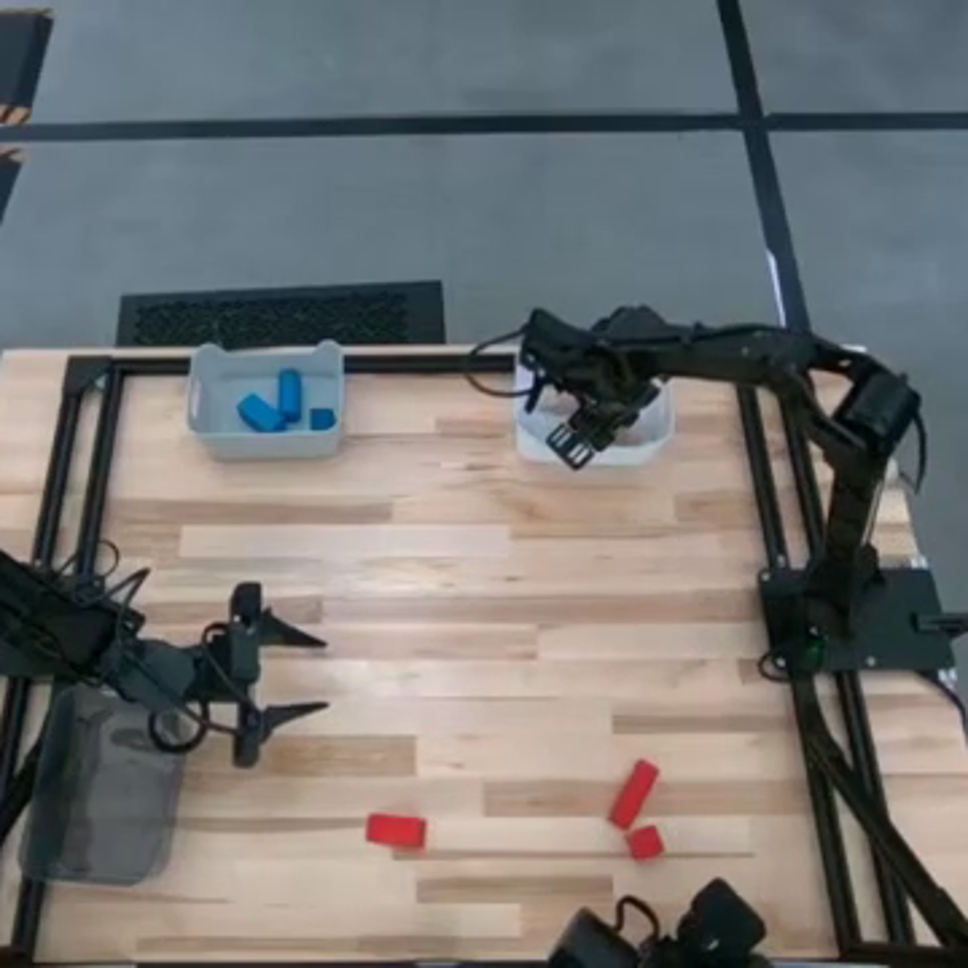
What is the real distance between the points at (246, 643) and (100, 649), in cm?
14.3
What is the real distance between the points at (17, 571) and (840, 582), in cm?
80.1
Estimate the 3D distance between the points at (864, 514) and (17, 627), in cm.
84.4
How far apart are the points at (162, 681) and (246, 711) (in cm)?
12.8
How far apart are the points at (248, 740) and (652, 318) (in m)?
0.577
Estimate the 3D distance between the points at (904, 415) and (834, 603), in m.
0.270
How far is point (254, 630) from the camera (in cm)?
90.7
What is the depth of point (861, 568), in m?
0.891
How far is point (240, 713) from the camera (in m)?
0.871
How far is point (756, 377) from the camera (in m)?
0.752
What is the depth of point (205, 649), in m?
0.861
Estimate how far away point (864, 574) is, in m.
0.903
